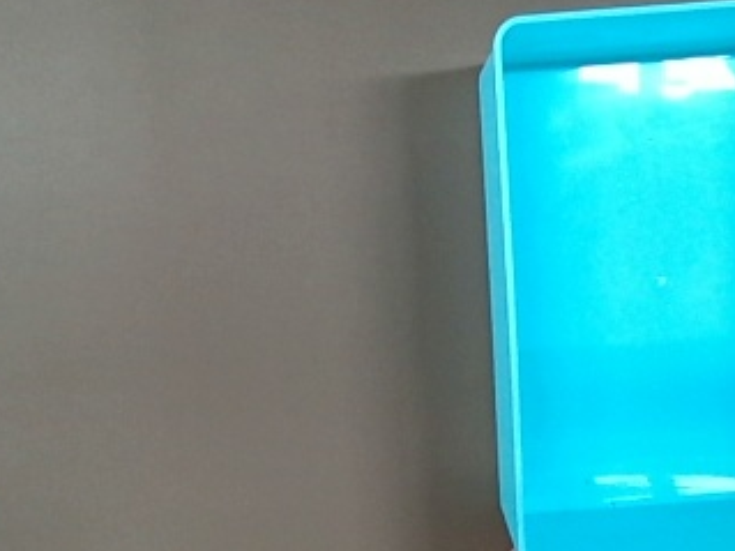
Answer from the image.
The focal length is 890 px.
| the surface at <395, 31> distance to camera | 58.0 centimetres. |
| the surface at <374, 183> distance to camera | 58.6 centimetres. |
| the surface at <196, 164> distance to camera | 57.9 centimetres. |
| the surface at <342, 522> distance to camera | 60.2 centimetres. |
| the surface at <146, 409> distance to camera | 58.9 centimetres. |
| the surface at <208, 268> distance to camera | 58.4 centimetres. |
